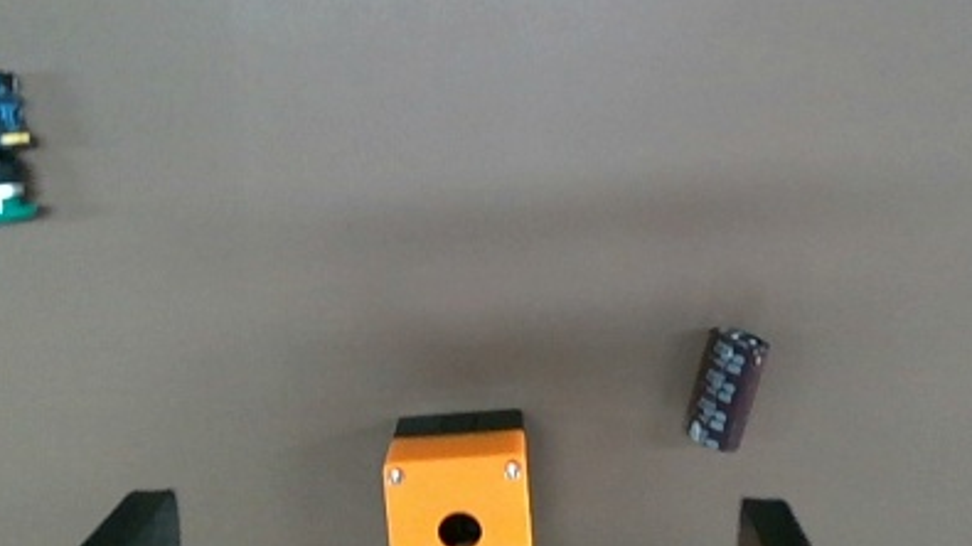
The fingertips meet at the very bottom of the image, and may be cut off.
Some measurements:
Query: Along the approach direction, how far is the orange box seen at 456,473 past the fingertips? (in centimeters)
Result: 30.0
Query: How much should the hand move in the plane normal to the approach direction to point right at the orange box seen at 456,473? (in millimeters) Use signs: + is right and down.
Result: [-23, 125]
